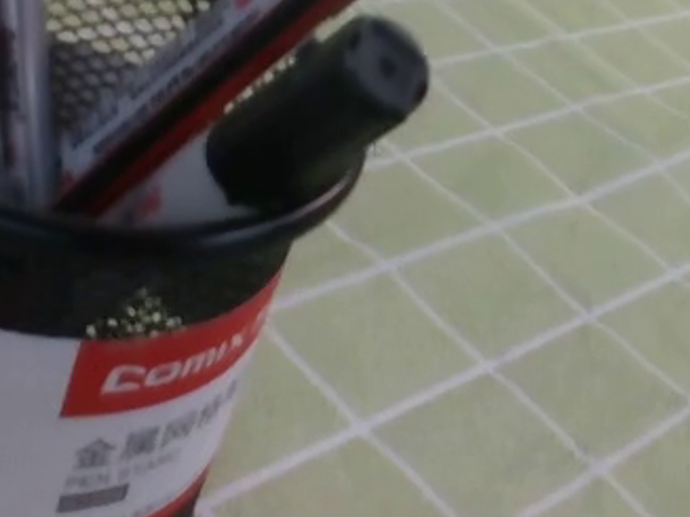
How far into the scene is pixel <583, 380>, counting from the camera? Pixel <583, 380> sits about 34 cm away.
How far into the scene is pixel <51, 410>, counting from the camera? Pixel <51, 410> sits about 19 cm away.
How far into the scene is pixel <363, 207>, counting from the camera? Pixel <363, 207> sits about 37 cm away.
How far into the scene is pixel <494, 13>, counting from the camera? Pixel <494, 13> sits about 51 cm away.
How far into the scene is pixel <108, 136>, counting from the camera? Pixel <108, 136> sits about 22 cm away.
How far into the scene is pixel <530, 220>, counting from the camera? Pixel <530, 220> sits about 40 cm away.
